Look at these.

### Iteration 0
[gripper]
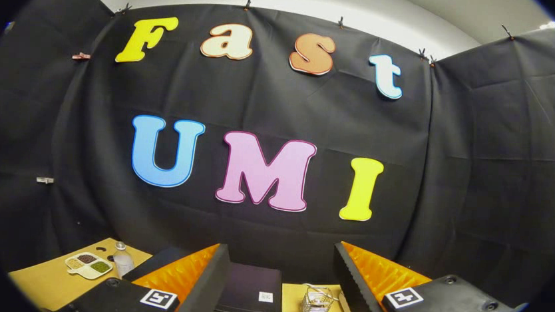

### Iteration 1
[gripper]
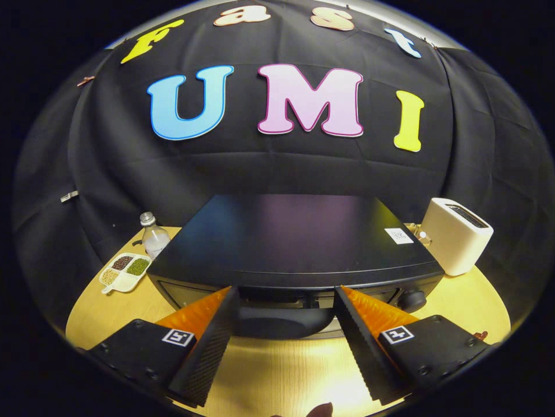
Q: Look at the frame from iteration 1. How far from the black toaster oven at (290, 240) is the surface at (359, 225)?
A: 10.0 cm
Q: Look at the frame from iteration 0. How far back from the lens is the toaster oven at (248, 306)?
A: 32.8 cm
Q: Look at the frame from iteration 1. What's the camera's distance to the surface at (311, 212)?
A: 27.0 cm
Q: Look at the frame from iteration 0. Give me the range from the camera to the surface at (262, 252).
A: 78.5 cm
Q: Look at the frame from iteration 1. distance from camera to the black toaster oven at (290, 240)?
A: 21.1 cm
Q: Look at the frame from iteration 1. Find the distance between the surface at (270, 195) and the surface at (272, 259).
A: 17.1 cm
